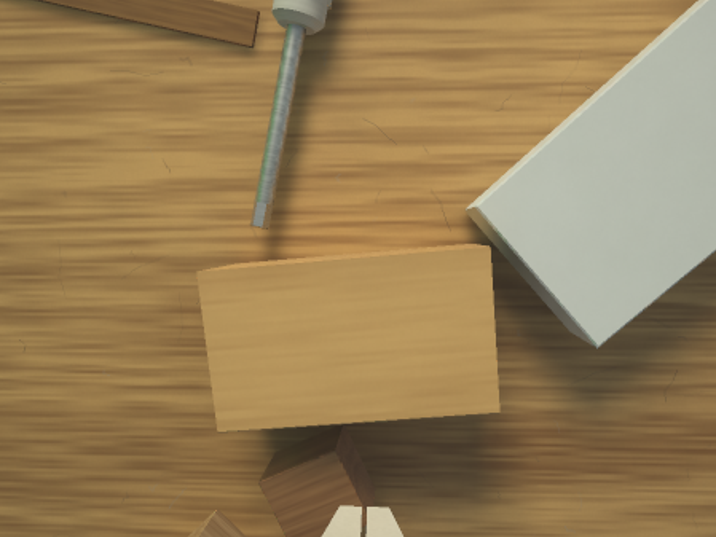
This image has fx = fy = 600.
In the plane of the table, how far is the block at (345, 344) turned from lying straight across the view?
5 deg.
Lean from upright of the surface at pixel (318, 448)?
1 deg.
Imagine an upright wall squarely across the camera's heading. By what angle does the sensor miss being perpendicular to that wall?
6 deg.
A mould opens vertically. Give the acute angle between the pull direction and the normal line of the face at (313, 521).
0 deg.
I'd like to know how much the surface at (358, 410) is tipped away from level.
0 deg.
